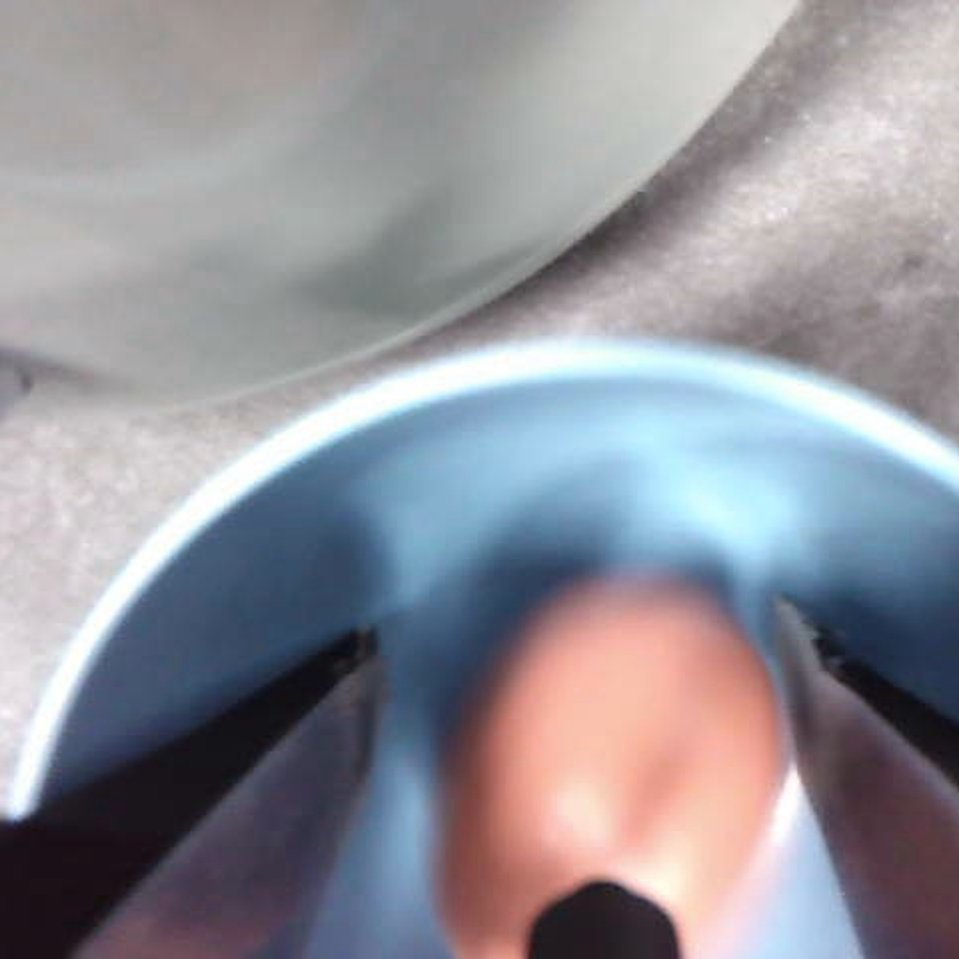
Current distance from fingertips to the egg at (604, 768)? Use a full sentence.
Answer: The egg at (604, 768) lies roughly 25 millimeters from the fingertips.
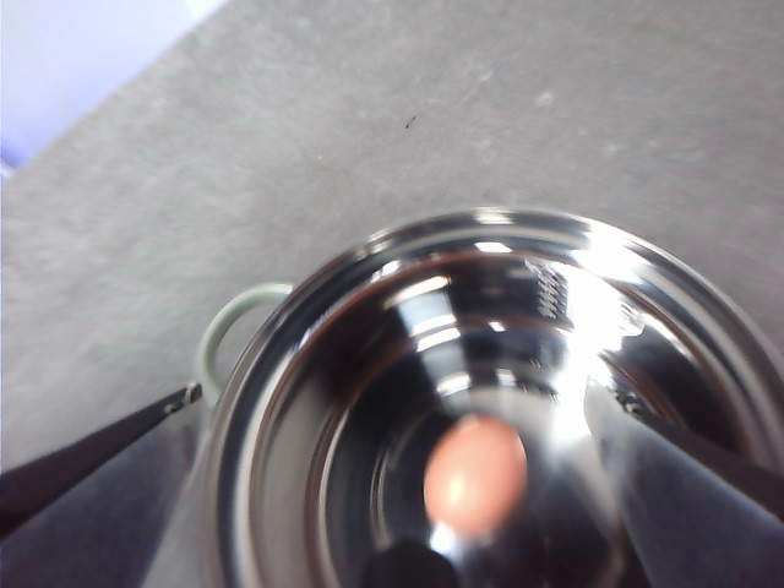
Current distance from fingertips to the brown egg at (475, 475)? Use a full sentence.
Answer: The brown egg at (475, 475) lies roughly 139 millimeters from the fingertips.
